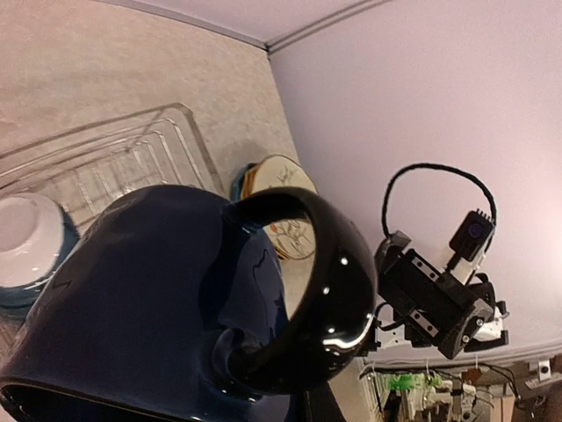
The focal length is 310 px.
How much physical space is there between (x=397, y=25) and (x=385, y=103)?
0.694 feet

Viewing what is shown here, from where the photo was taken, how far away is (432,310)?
286 millimetres

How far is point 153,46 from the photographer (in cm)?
44.9

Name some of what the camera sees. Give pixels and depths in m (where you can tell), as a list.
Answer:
- lilac wall [421,98]: 0.671 m
- glossy navy mug [150,291]: 0.068 m
- beige table [106,61]: 0.370 m
- white-lined teal bowl [26,238]: 0.165 m
- wire dish rack [133,158]

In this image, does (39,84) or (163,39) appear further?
(163,39)

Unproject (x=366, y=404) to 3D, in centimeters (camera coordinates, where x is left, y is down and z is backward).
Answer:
(-28.4, 64.8, -87.7)

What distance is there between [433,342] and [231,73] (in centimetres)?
61.6

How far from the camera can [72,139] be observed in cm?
31.8

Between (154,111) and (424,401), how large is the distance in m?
1.630

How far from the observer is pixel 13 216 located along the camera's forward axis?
171mm

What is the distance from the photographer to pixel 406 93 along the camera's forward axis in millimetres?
688

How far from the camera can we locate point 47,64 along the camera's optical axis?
0.951ft

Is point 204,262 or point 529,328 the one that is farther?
point 529,328

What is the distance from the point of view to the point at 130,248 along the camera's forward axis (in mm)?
76

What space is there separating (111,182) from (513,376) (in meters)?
1.075

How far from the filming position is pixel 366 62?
0.718m

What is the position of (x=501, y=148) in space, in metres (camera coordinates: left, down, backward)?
(-0.519, -0.150, -0.596)

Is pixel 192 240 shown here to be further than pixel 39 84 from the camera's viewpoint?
No
